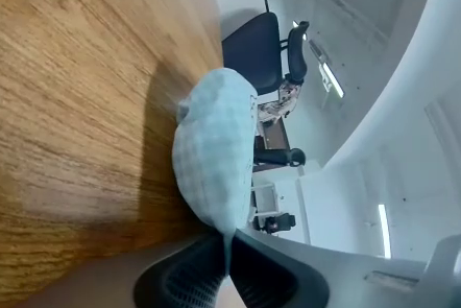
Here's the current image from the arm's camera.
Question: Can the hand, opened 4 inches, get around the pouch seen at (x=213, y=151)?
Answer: yes

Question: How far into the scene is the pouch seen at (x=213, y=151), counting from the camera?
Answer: 10.8 centimetres

